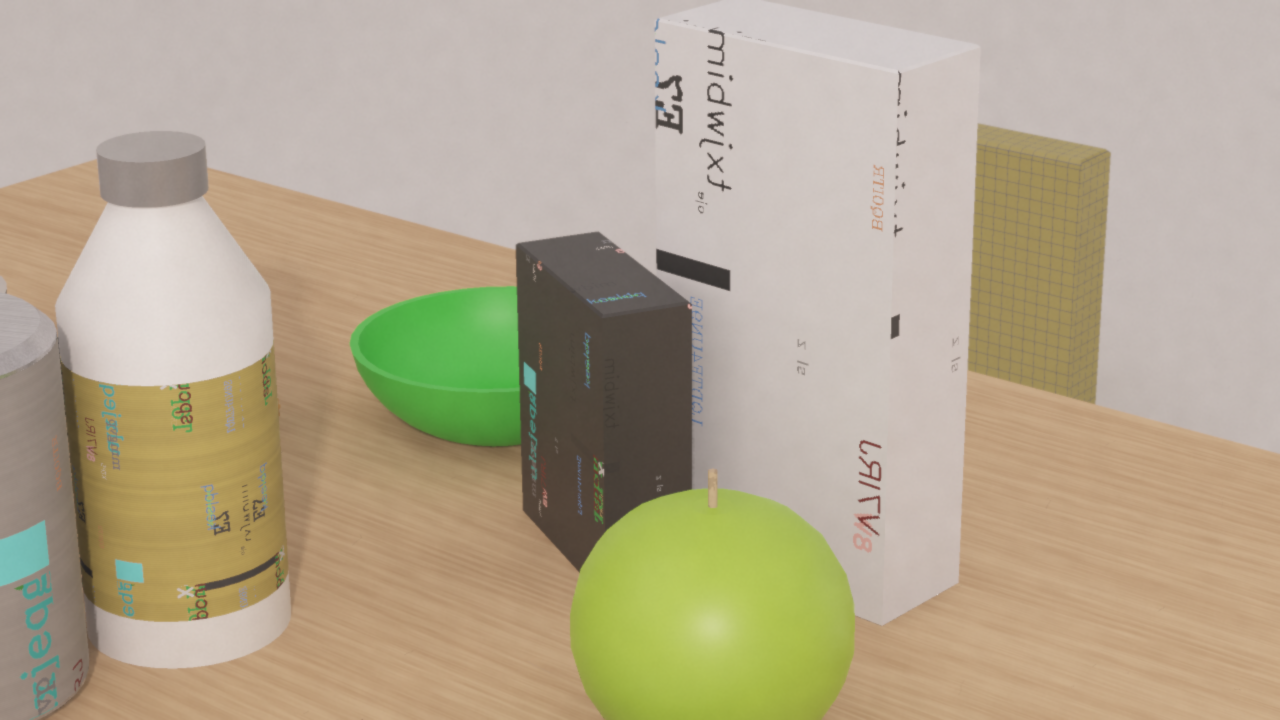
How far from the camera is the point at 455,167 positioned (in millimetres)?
3455

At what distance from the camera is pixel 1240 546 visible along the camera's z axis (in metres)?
0.811

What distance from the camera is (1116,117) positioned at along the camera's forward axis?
364.9 centimetres

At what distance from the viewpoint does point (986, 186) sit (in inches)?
98.61

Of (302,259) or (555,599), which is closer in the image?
(555,599)

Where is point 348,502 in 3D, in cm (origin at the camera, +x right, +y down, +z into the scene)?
(-9.6, 4.7, 84.8)

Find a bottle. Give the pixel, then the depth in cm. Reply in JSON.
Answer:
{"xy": [172, 419], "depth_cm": 71.4}

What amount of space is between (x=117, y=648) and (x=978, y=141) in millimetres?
1841

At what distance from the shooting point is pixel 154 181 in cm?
70.5

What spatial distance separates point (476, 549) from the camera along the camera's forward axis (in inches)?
32.04

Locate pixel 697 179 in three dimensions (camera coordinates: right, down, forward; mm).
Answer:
(17, -53, 762)

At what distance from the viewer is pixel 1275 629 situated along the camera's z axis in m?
0.759

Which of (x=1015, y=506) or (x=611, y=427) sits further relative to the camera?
(x=1015, y=506)

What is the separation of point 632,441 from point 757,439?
40 mm

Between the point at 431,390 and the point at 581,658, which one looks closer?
the point at 581,658

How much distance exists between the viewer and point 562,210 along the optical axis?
3.280m

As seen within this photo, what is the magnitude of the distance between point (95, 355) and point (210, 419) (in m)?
0.036
